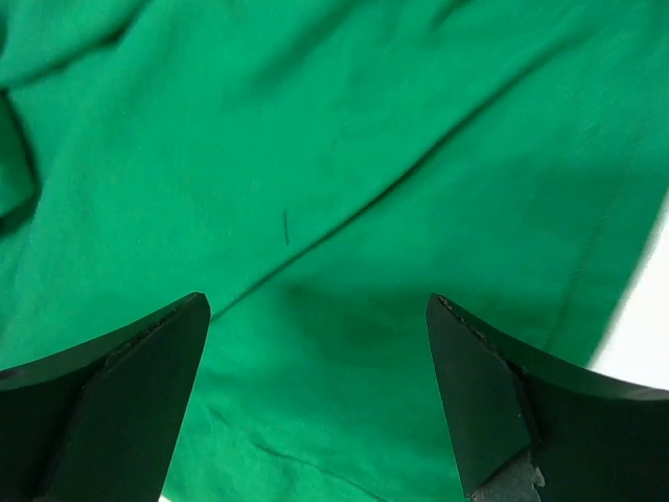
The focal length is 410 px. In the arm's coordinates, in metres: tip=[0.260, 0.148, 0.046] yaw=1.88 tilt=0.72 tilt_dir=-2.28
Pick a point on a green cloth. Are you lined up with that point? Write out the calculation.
Green cloth: pixel (315, 164)
Spot straight below the gripper: (352, 275)
Offset right in the image: about -0.016 m
Offset up in the image: about 0.047 m
Image right, in the arm's axes = (cos(yaw), sin(yaw)) = (cos(1.88), sin(1.88)) = (-0.304, 0.953)
Image up, in the arm's axes = (-sin(yaw), cos(yaw)) = (-0.953, -0.304)
Move = offset right * image right + offset up * image up = -0.016 * (-0.304, 0.953) + 0.047 * (-0.953, -0.304) = (-0.040, -0.030) m
Goal = tip + move = (0.260, 0.148) + (-0.040, -0.030) = (0.220, 0.118) m
Length of the move = sqrt((-0.040)^2 + (-0.030)^2) = 0.050 m
Lined up (within 0.02 m)? 0.050 >= 0.02, so no
